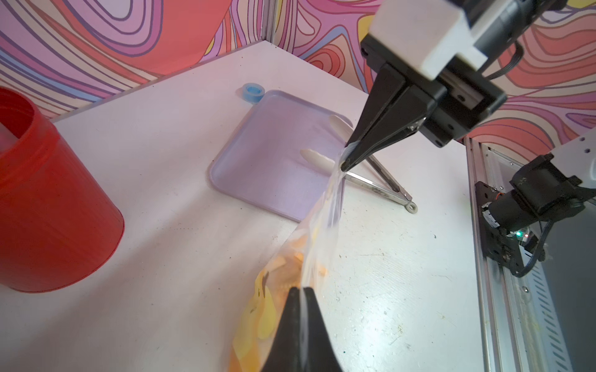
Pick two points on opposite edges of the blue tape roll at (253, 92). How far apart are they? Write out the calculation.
Real span ~ 5.6 cm
Edge pixels: (241, 87), (262, 97)
Apparent span = sqrt((262 - 241)**2 + (97 - 87)**2) = 23 px
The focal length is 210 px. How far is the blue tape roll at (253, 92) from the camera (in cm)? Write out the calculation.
Depth = focal length * real span / apparent span = 210 * 5.6 / 23 = 51.1 cm
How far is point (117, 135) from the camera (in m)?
0.342
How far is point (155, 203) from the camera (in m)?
0.293
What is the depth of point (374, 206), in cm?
38.7
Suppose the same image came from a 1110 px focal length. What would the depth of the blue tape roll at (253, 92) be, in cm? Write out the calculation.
Depth = focal length * real span / apparent span = 1110 * 5.6 / 23 = 270.3 cm
